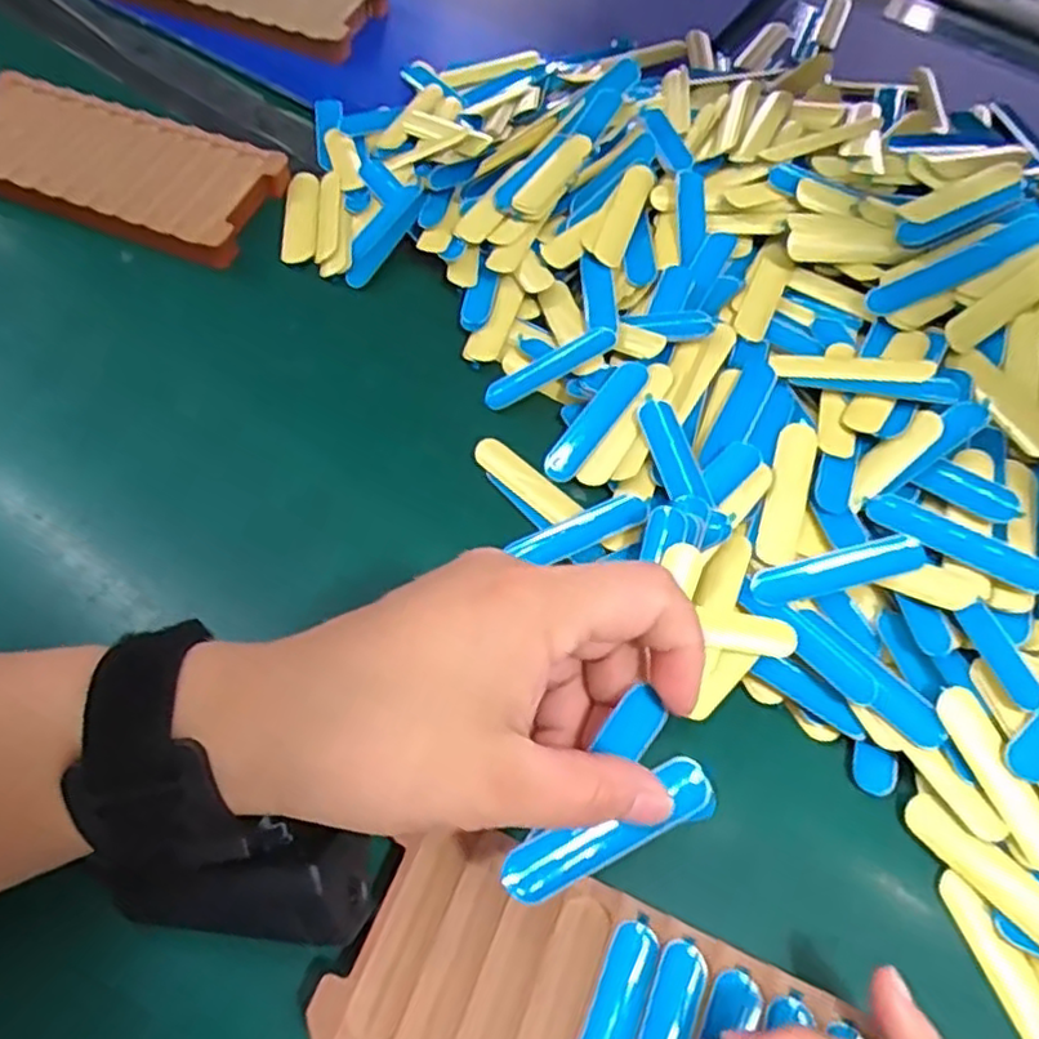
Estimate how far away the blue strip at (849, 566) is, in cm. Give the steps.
Edges: (750, 593), (923, 546)
Physical size ~ 6.7 cm
Apparent size = sqrt((923 - 750)**2 + (593 - 546)**2) = 179 px
Focal length ~ 800 px
Distance = focal length * physical size / apparent size = 800 * 6.7 / 179 = 29.9 cm
